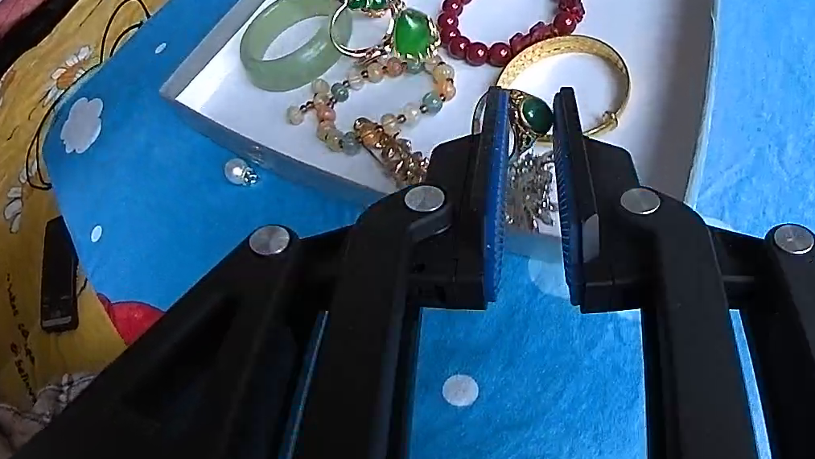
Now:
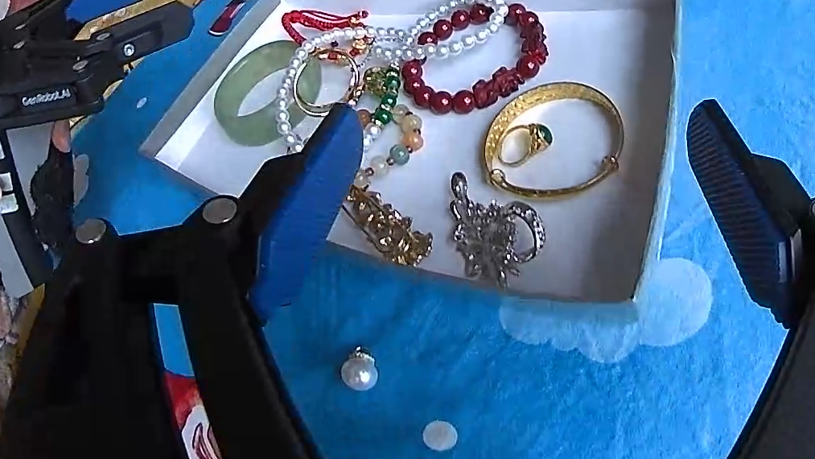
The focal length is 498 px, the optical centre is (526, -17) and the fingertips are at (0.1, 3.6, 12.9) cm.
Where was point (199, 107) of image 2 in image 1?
[223, 52]
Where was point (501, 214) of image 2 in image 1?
[537, 164]
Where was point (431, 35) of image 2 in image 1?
out of view
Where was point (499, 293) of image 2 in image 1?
[529, 244]
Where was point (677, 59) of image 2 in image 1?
[717, 21]
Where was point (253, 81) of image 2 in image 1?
[280, 27]
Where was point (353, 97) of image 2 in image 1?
[388, 44]
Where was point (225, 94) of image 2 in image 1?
[251, 40]
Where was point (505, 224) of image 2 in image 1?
[541, 173]
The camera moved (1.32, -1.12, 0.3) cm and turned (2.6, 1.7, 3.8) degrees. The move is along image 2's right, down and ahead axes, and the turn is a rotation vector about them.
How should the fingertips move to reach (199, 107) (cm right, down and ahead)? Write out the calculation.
Match in image 1: (223, 52)
Lens distortion: too large to triangulate
Estimated depth ~ 27.2 cm
Right of the camera ~ -21.9 cm
Down from the camera ~ 8.3 cm
From the fingertips = (right, down, depth) - fingertips = (-21.9, 8.3, 27.2) - (0.1, 3.6, 12.9) = (-22.0, 4.7, 14.3) cm
Would the fingertips close on that exact spot? no
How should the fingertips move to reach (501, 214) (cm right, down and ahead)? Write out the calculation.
Match in image 1: (537, 164)
Lens distortion: too large to triangulate
Estimated depth ~ 17.0 cm
Right of the camera ~ -0.9 cm
Down from the camera ~ 8.5 cm
From the fingertips = (right, down, depth) - fingertips = (-0.9, 8.5, 17.0) - (0.1, 3.6, 12.9) = (-1.0, 4.9, 4.1) cm
Would the fingertips close on that exact spot? no
